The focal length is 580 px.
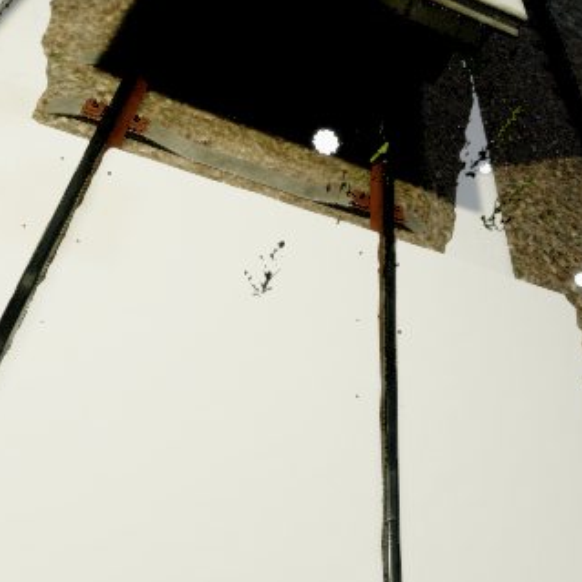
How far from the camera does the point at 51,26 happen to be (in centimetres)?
536

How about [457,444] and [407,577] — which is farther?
[457,444]

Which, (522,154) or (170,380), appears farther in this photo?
(522,154)

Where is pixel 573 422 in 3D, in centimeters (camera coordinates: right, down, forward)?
(194, 91, 383)

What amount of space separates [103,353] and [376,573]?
182cm

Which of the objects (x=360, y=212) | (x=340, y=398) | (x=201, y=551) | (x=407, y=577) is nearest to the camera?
(x=201, y=551)

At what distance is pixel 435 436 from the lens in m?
3.38

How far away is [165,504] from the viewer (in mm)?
2644

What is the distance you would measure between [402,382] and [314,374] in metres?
0.59

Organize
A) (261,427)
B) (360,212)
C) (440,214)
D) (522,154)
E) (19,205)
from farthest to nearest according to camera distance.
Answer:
(522,154) > (440,214) > (360,212) > (19,205) > (261,427)

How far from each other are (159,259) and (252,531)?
180 centimetres

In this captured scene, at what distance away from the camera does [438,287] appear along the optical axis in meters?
4.35

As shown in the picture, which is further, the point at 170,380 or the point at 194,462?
the point at 170,380

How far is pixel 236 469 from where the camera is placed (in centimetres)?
287

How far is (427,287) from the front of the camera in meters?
4.31

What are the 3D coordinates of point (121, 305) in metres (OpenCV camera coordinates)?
(-0.95, 0.11, 3.37)

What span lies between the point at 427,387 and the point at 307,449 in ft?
3.25

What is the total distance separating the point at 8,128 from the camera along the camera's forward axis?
4095mm

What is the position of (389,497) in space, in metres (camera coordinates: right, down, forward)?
(0.52, 1.09, 2.90)

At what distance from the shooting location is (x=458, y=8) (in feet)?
13.7

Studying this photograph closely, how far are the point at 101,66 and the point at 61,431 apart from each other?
333 centimetres

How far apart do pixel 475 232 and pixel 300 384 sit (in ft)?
8.85

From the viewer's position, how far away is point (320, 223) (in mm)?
4425
